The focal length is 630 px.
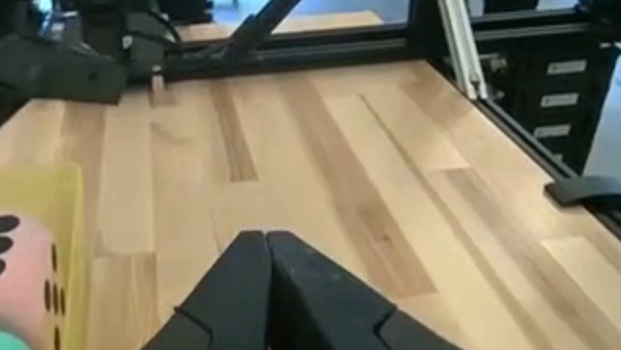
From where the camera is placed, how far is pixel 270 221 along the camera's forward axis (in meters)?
0.48

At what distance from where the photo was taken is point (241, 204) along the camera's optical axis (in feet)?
1.62

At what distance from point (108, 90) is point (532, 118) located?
63.7cm

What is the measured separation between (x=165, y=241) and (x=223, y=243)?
1.69 inches

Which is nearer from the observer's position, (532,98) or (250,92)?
(250,92)

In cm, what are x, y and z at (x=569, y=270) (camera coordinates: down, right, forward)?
(6.2, 16.6, 44.5)

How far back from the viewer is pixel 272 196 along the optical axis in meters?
0.51

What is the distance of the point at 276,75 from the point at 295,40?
65 millimetres

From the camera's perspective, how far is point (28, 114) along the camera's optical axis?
0.62 meters

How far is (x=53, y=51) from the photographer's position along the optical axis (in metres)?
0.25

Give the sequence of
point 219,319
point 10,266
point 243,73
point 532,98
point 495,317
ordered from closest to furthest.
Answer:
point 219,319 < point 10,266 < point 495,317 < point 243,73 < point 532,98

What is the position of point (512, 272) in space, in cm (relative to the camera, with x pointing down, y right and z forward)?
(6.3, 12.9, 44.1)

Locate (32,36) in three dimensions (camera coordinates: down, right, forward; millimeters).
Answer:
(-58, -117, 250)

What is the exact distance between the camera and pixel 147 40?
0.68 meters

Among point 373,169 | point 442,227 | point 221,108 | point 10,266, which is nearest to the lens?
point 10,266

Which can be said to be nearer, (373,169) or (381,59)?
(373,169)

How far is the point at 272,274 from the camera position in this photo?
88mm

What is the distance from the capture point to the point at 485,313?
0.41 m

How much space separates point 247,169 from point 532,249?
0.23m

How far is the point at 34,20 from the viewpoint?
0.29 meters

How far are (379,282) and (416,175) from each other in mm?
138

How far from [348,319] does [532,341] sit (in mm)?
346
